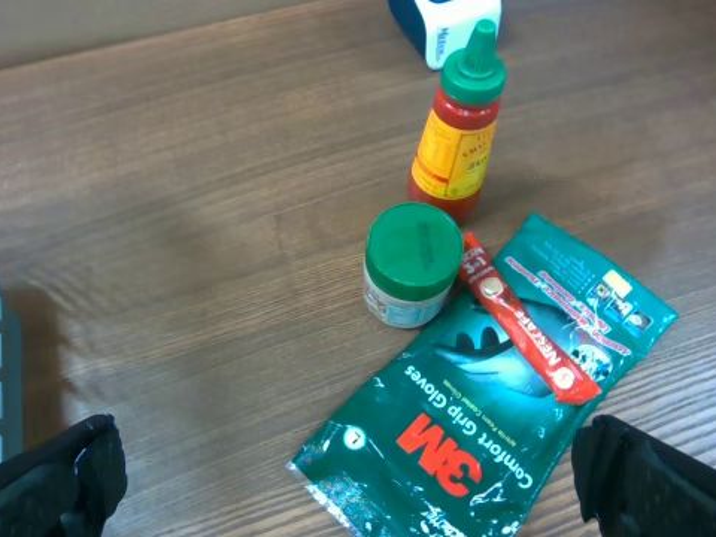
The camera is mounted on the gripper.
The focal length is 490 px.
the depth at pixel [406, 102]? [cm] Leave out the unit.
50
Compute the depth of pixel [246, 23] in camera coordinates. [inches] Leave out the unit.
22
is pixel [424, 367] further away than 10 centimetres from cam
yep
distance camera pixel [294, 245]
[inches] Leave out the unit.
17
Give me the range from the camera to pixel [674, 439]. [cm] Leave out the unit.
35
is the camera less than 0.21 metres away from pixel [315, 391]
nope
